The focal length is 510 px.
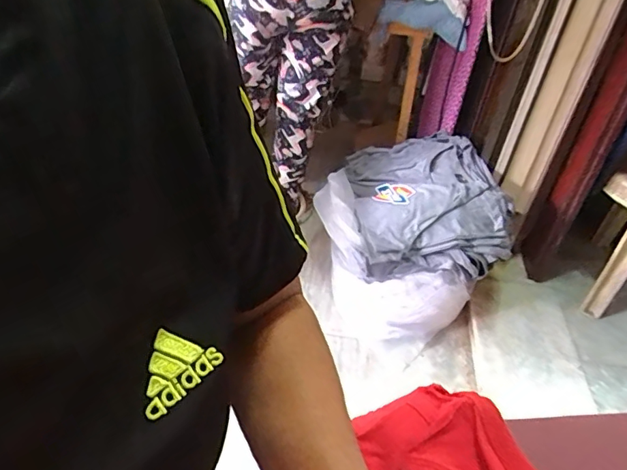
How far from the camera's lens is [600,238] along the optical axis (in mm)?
1857

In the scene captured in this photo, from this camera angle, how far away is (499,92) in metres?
1.491

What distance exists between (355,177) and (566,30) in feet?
2.356

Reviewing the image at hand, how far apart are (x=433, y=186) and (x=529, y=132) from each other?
1.160ft

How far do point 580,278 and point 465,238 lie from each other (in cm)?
76.3

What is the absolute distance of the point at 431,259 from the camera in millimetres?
1342

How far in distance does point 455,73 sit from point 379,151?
345mm

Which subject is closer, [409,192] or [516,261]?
[409,192]

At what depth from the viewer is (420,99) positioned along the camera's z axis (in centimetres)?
196.3

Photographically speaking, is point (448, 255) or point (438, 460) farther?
point (448, 255)

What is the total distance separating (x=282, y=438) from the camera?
28.1 centimetres

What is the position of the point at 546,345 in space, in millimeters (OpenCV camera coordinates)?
(689, 326, 1520)

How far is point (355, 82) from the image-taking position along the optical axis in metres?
2.687

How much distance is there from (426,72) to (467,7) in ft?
1.221

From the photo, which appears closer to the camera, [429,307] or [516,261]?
[429,307]

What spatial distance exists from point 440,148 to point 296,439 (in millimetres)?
1492

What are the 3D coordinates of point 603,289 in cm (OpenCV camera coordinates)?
(92.3, 17.5, 163.4)

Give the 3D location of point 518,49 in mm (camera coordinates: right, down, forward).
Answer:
(558, -504, 1394)

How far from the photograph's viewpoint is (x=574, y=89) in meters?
1.340

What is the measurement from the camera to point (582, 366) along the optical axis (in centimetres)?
148.1

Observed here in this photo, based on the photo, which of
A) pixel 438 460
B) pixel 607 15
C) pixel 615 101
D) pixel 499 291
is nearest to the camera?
pixel 438 460

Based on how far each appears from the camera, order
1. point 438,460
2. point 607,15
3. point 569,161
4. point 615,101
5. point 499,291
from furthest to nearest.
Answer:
point 499,291 → point 569,161 → point 615,101 → point 607,15 → point 438,460

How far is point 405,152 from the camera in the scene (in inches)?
67.13
